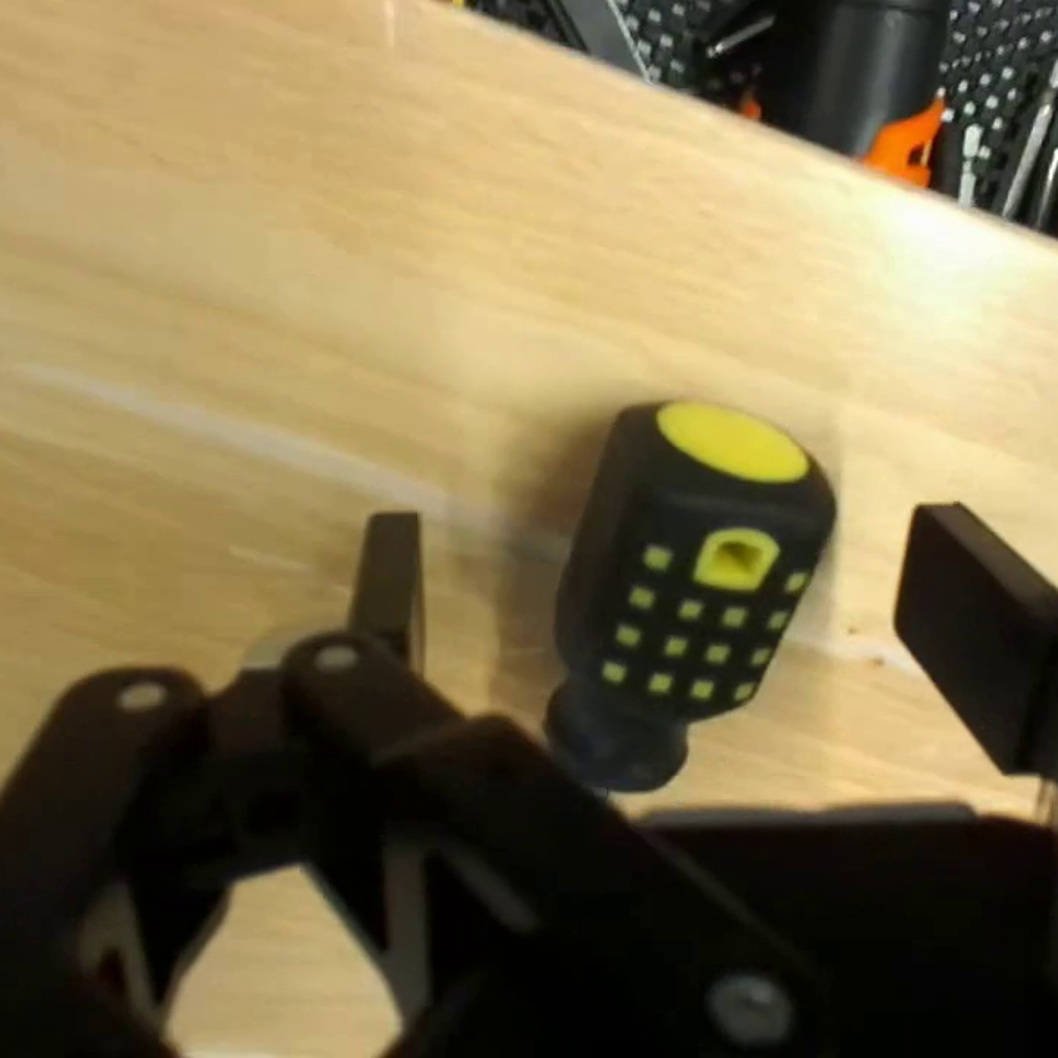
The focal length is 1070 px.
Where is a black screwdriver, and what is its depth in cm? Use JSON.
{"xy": [688, 634], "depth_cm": 15.5}
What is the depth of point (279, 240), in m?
0.156
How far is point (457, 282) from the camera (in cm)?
16.0
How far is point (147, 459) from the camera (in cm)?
16.7
